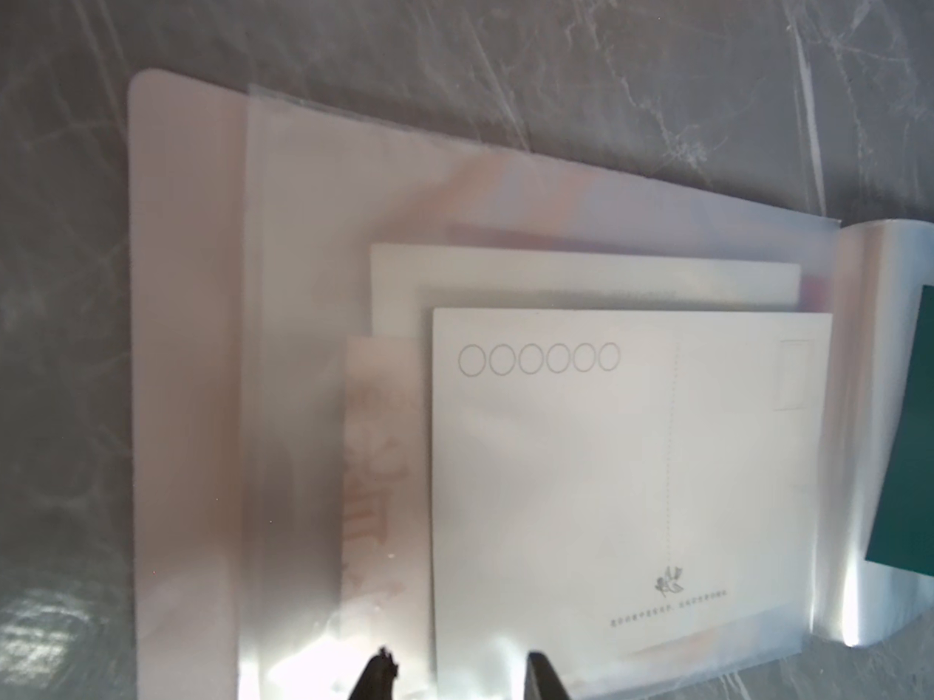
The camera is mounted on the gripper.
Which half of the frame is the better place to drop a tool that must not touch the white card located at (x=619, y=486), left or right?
Left.
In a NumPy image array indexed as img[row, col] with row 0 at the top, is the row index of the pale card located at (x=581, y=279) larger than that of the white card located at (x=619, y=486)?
No.
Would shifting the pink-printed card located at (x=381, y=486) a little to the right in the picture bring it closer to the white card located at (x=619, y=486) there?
Yes.
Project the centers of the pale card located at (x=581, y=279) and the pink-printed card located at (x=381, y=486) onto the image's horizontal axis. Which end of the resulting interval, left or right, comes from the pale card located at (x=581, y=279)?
Right.
